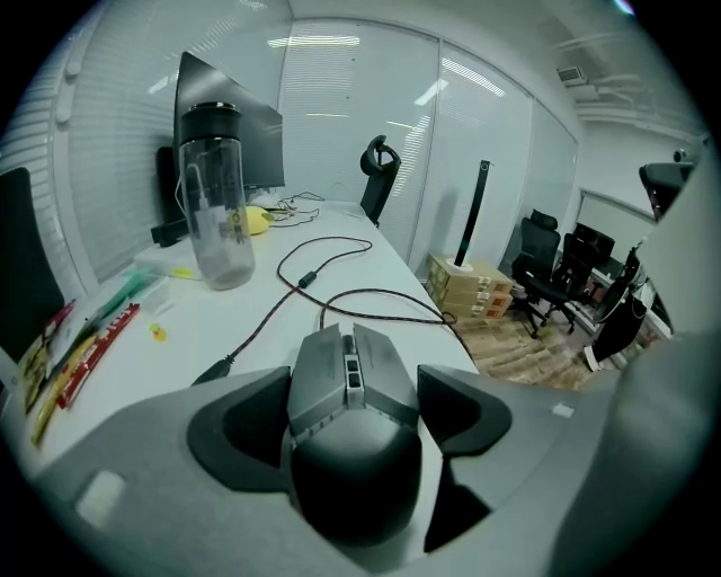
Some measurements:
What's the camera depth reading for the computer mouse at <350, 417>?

7cm

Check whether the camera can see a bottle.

yes

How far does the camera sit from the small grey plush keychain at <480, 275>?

I can't answer that: there isn't a small grey plush keychain in the photo.

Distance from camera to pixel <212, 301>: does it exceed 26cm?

no

